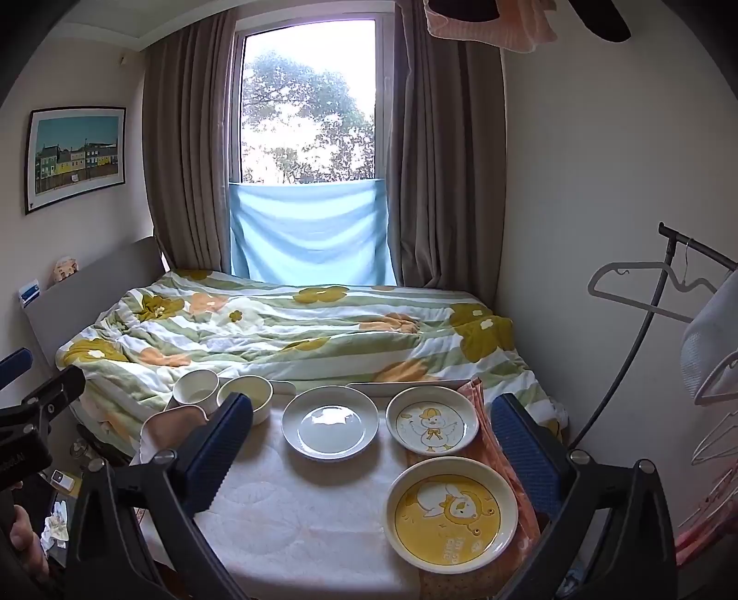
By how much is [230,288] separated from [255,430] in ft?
4.25

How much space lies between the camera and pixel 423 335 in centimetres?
105.5

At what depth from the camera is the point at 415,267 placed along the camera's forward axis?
1.67 m

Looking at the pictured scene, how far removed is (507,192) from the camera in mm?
1376

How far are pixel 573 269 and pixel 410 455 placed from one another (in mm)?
900

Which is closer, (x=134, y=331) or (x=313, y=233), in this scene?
(x=134, y=331)

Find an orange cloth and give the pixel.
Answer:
(488, 438)

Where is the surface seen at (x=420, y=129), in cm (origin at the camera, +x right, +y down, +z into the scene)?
(27.6, -101.1, 129.0)

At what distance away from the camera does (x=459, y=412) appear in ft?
1.74

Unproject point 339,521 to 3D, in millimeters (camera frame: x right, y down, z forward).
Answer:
(-44, 300, 334)

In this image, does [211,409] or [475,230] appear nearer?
[211,409]

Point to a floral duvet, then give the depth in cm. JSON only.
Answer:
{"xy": [286, 327], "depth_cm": 118.4}

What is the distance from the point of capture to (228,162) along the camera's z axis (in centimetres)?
143.5

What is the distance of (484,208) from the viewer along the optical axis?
1420 mm

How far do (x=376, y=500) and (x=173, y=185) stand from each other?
6.430 feet

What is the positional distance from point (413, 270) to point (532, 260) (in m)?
0.72

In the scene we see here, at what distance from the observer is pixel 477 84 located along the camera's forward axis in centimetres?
113.7

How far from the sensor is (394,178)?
1.48 metres
